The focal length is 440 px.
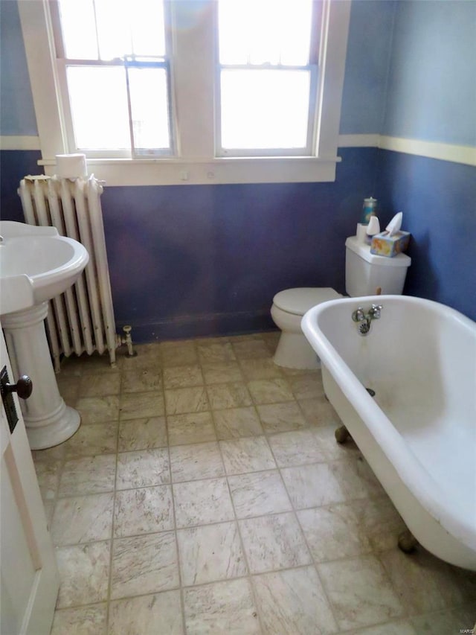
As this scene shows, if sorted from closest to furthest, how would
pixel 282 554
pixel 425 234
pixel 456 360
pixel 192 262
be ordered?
pixel 282 554 < pixel 456 360 < pixel 425 234 < pixel 192 262

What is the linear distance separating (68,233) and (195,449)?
124cm

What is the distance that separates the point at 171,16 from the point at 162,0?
0.09 meters

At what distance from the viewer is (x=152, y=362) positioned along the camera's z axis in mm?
2631

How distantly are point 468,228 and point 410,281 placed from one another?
1.66 ft

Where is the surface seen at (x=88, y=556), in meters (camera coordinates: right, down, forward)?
(-0.50, 0.81, 1.49)

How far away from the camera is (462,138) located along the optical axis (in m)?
1.91

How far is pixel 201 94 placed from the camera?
2326mm

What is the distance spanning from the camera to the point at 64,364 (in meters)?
2.58

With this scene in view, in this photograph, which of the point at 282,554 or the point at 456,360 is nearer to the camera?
the point at 282,554

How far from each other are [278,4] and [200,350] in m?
1.96

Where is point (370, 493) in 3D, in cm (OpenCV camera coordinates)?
(52, 69, 173)

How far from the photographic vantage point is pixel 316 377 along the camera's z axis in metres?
2.48

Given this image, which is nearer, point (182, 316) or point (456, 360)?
point (456, 360)

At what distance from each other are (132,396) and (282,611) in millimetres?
1297

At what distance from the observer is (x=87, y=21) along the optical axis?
2.18m

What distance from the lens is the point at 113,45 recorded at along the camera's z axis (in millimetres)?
2230

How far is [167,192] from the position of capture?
2490mm

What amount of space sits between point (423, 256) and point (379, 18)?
130 cm

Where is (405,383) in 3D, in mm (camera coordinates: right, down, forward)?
(792, 309, 2076)

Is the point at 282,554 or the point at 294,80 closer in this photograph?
the point at 282,554

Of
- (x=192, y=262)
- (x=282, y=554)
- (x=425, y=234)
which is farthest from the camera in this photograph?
(x=192, y=262)

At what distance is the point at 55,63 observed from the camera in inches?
85.9
